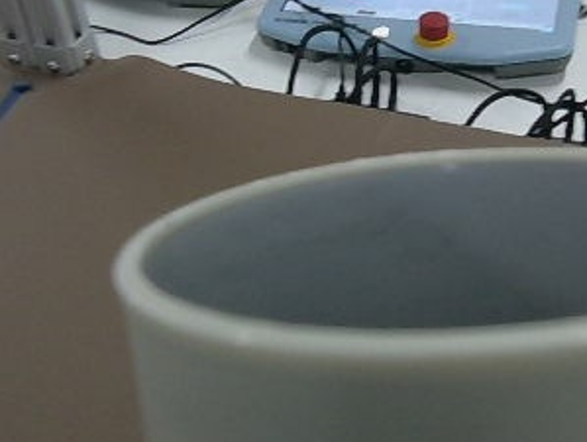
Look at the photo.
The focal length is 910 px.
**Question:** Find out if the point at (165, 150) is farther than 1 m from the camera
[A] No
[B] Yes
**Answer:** [A] No

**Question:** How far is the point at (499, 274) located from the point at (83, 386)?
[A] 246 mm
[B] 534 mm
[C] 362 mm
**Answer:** [C] 362 mm

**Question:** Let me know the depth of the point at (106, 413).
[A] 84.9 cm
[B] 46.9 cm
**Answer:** [B] 46.9 cm

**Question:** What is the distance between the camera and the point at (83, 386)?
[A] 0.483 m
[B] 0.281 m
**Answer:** [A] 0.483 m

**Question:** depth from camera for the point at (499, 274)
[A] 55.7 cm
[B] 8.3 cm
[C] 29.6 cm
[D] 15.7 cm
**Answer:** [D] 15.7 cm

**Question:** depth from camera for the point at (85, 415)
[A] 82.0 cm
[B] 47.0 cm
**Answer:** [B] 47.0 cm

